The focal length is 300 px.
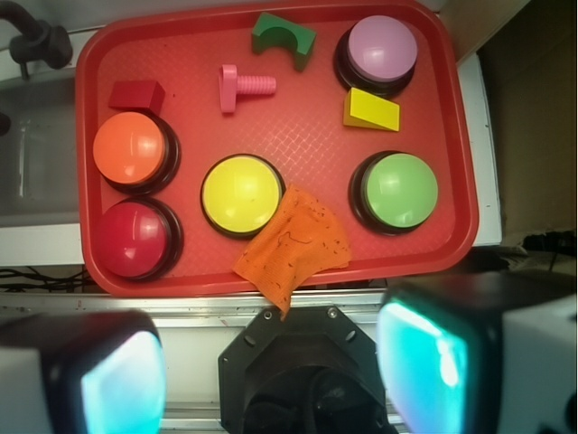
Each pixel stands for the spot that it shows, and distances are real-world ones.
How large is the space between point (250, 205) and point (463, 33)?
28.8 cm

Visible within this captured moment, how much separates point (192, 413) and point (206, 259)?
0.15 m

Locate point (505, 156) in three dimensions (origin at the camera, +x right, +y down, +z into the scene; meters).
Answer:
(0.254, -0.071, 0.310)

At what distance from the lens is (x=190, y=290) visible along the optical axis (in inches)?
11.16

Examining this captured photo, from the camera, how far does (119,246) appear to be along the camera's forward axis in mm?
259

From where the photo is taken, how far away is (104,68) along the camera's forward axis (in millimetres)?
308

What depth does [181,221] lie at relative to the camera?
0.30m

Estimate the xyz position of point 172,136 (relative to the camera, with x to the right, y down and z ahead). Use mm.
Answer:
(-102, -85, 293)

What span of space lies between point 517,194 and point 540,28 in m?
0.17

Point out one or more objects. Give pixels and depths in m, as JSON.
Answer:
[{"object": "green arch block", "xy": [284, 38], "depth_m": 0.300}, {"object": "pink button", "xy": [379, 50], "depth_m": 0.281}, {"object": "red tray", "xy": [199, 266], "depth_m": 0.295}]

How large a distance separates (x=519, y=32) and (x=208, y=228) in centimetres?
38.3

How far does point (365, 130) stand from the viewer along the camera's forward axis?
0.31 m

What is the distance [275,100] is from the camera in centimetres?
30.9

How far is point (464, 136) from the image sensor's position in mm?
298

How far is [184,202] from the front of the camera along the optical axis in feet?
0.98
